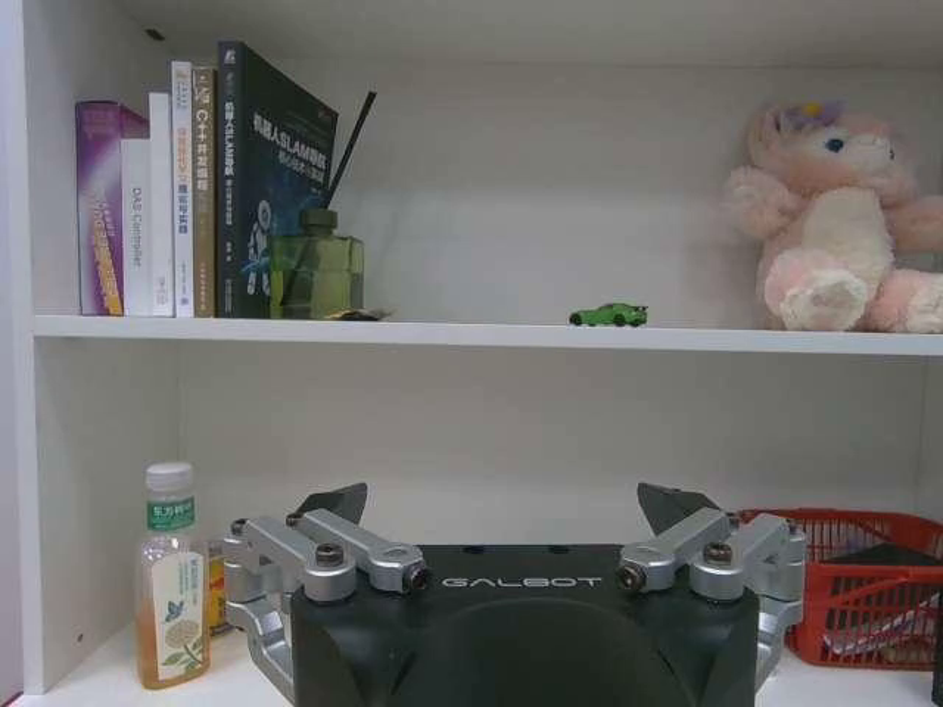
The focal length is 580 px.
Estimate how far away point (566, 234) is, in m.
0.73
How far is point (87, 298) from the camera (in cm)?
56.3
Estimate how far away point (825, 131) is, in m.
0.64
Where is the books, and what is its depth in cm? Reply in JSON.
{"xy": [208, 183], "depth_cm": 54.7}
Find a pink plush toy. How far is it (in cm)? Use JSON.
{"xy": [833, 221], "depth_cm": 60.9}
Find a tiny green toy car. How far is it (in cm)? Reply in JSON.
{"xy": [607, 312], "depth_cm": 59.6}
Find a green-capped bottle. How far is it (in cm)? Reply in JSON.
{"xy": [171, 597], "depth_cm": 53.6}
